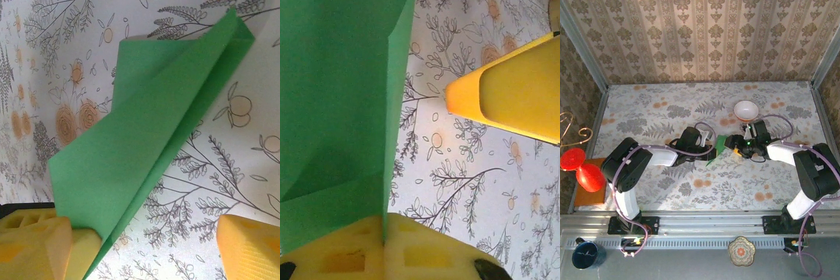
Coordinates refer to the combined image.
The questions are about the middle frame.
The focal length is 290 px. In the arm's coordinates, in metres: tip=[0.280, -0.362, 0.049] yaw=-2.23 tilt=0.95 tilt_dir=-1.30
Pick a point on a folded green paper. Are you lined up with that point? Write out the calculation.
Folded green paper: pixel (318, 80)
Going straight down, the gripper lands at: (345, 224)
Gap right in the picture: about -0.014 m
Gap up in the picture: about 0.056 m
Picture right, in the arm's axes = (cos(yaw), sin(yaw)) = (cos(-2.23), sin(-2.23)) = (-0.612, -0.790)
Picture up, in the arm's axes = (-sin(yaw), cos(yaw)) = (0.790, -0.612)
Move = gap right * picture right + gap up * picture up = -0.014 * (-0.612, -0.790) + 0.056 * (0.790, -0.612) = (0.053, -0.023) m
Goal = tip + move = (0.280, -0.362) + (0.053, -0.023) = (0.333, -0.385) m
Distance to move = sqrt(0.053^2 + (-0.023)^2) = 0.058 m
Lined up (within 0.02 m)? 0.058 >= 0.02, so no
